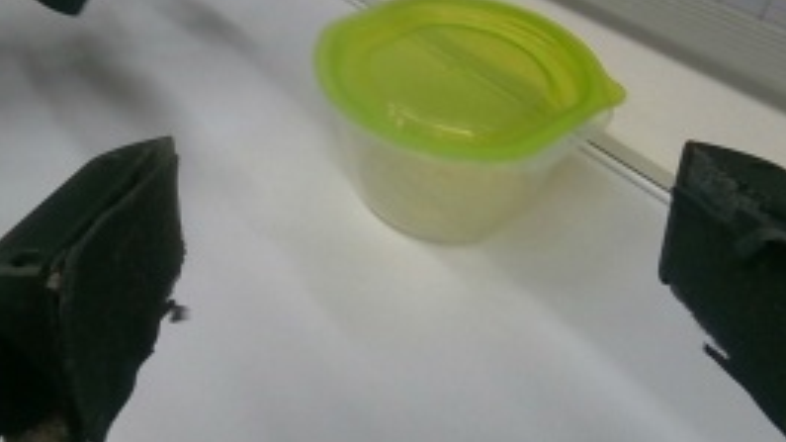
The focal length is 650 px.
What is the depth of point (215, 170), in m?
0.28
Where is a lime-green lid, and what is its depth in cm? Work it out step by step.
Pixel: (452, 69)
Endpoints: (314, 61), (624, 92)
Size in the image = sqrt((624 - 314)^2 + (92 - 61)^2) = 312 px
Real size: about 11.2 cm
Depth = focal length * real size / size in the image = 650 * 11.2 / 312 = 23.3 cm
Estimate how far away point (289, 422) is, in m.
0.20
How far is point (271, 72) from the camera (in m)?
0.34
